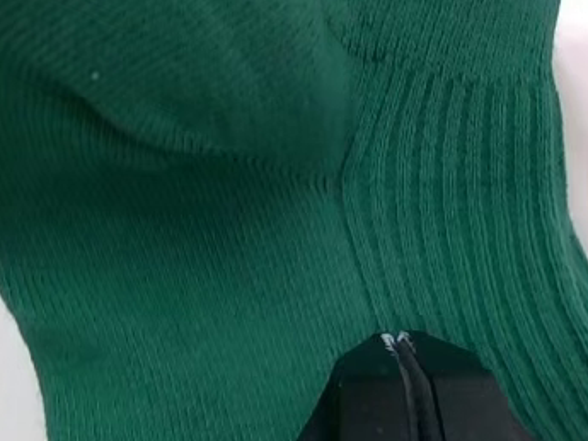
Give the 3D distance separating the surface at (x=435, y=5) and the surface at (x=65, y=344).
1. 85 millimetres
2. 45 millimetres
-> 1. 85 millimetres
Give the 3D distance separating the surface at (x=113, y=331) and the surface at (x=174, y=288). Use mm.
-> 11 millimetres
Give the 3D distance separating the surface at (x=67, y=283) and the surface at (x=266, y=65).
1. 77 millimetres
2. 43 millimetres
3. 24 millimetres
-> 2. 43 millimetres
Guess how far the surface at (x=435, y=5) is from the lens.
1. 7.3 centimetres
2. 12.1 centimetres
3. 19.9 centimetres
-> 2. 12.1 centimetres
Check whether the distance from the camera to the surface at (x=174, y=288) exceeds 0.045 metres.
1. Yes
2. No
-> 1. Yes
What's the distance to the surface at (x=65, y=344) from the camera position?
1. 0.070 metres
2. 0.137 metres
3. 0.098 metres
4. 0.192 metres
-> 3. 0.098 metres
